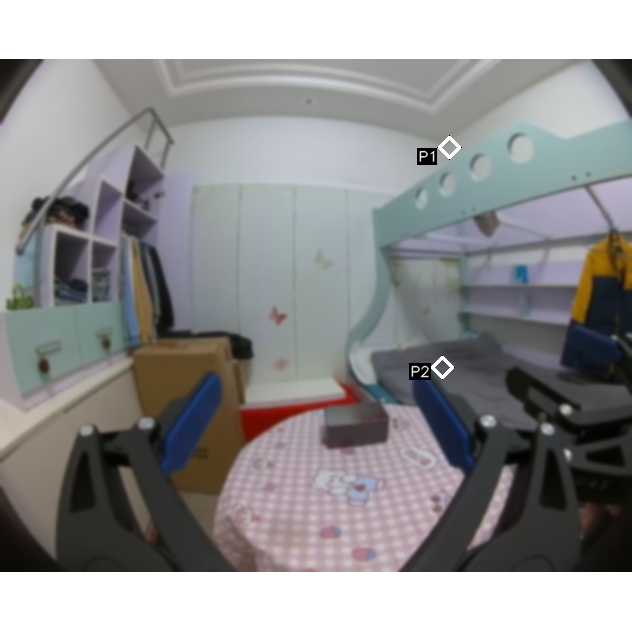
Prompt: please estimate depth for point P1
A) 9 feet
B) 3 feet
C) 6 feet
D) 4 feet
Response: C)

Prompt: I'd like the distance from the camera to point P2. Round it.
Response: 5 feet

